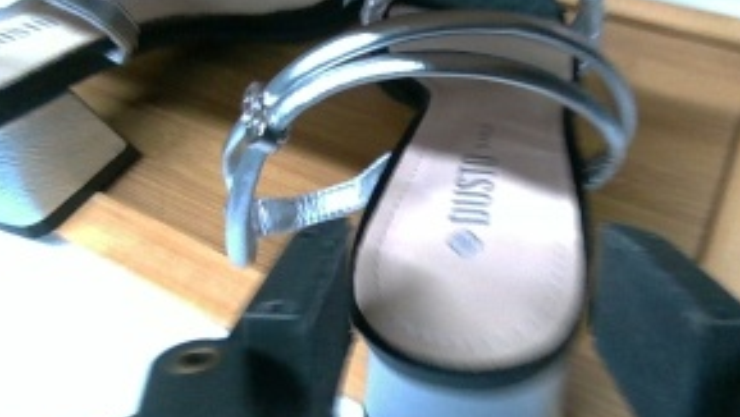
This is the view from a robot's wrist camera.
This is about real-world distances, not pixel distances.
What's the distance between pixel x=474, y=131 and pixel x=285, y=159? A rough figure will do. Tell me briefly.
Answer:
Just about 0.09 metres.
Is pixel x=474, y=131 less than 0.08 metres from the camera?
Answer:
No
How much distance separates the camera from pixel x=395, y=200? A rough figure will do. Tell me briefly.
Answer:
The depth is 0.13 metres.
